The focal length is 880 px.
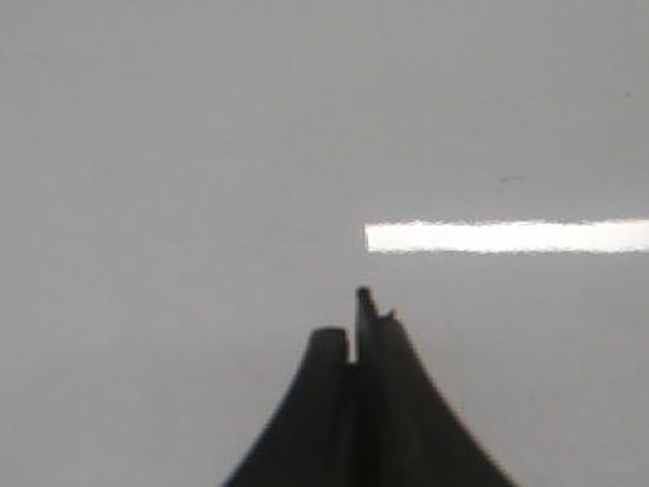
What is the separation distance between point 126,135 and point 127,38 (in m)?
0.040

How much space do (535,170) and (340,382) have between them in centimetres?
24.0

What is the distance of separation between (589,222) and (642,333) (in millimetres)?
42

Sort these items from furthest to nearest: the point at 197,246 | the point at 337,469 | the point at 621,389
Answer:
1. the point at 197,246
2. the point at 621,389
3. the point at 337,469

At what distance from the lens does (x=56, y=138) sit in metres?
0.349

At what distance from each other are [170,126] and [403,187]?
94mm

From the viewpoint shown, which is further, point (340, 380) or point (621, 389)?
point (621, 389)

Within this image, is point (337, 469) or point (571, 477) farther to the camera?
point (571, 477)

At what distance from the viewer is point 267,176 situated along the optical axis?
0.336 meters

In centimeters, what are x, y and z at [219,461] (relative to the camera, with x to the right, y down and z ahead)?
(-3.8, 7.8, 33.2)

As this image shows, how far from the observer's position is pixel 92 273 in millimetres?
343

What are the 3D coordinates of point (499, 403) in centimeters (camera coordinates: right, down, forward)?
(6.2, 5.6, 31.9)

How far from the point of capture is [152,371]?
33.7 centimetres

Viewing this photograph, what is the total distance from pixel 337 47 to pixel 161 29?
0.071 metres

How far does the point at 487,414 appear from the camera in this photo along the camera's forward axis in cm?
31.9

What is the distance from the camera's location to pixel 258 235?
1.098 ft

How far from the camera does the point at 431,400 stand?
9.4 centimetres

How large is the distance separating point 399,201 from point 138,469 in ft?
0.449

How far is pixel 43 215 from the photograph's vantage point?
34.7cm

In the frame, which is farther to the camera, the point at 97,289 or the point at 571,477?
the point at 97,289

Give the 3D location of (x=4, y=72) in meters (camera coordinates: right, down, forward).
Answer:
(-0.129, -0.069, 0.354)

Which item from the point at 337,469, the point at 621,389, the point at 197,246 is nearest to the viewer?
the point at 337,469

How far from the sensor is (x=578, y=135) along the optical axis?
12.59 inches
